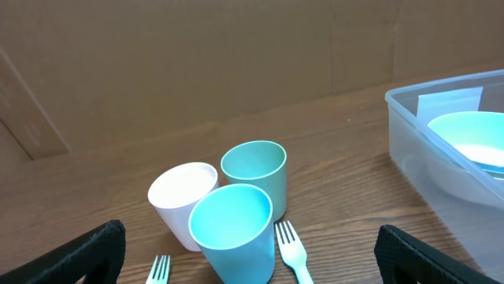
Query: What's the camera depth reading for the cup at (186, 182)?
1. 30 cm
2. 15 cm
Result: 1. 30 cm
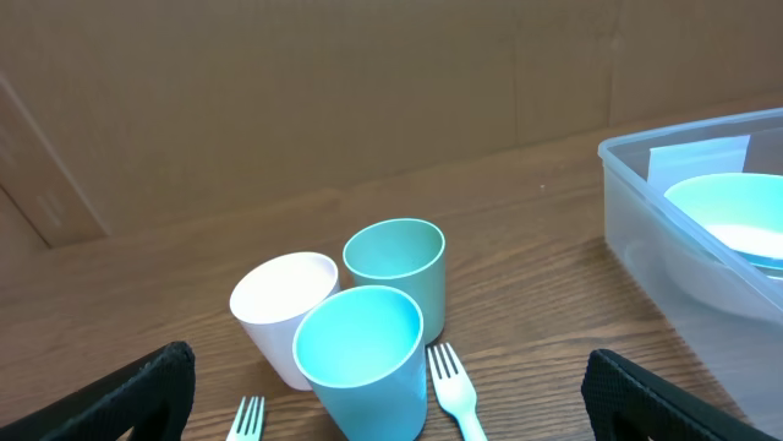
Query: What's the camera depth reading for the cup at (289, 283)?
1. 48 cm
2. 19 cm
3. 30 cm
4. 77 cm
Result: 3. 30 cm
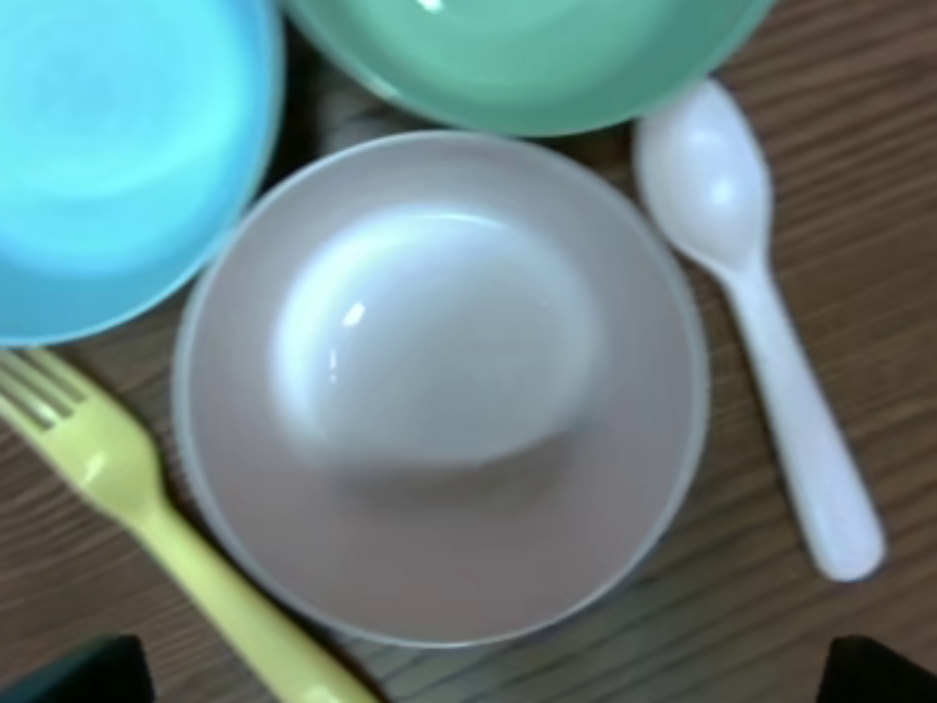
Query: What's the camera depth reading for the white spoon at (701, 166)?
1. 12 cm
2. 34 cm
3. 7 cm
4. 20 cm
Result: 4. 20 cm
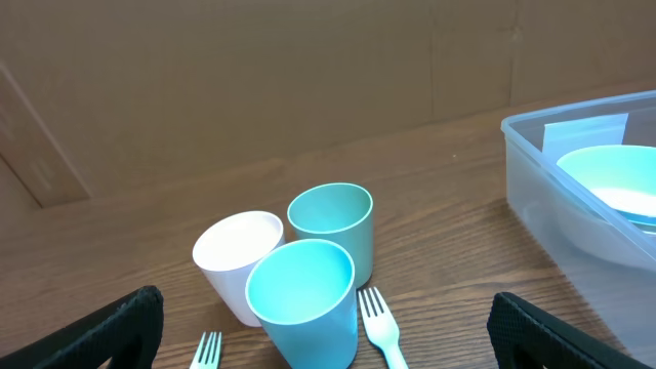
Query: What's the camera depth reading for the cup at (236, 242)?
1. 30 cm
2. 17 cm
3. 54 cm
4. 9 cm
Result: 1. 30 cm
